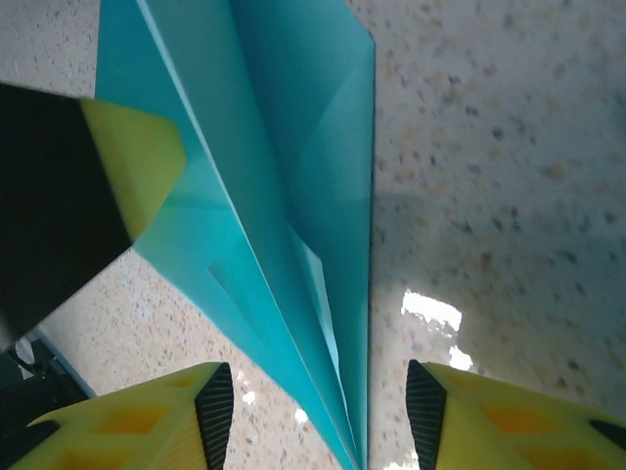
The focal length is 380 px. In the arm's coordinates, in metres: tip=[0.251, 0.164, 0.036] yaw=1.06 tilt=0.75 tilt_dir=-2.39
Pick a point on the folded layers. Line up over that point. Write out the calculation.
Folded layers: pixel (284, 197)
Where the gripper would land: (387, 334)
Offset right in the image ≈ -0.034 m
Offset up in the image ≈ 0.040 m
Image right, in the arm's axes = (cos(yaw), sin(yaw)) = (cos(1.06), sin(1.06)) = (0.489, 0.872)
Image up, in the arm's axes = (-sin(yaw), cos(yaw)) = (-0.872, 0.489)
Move = offset right · image right + offset up · image up = -0.034 · (0.489, 0.872) + 0.040 · (-0.872, 0.489) = (-0.052, -0.010) m
New position = tip + move = (0.251, 0.164) + (-0.052, -0.010) = (0.199, 0.154) m
Distance to move = √((-0.052)² + (-0.010)²) = 0.053 m
Lined up to begin with (within 0.02 m)? 0.053 ≥ 0.02, so no
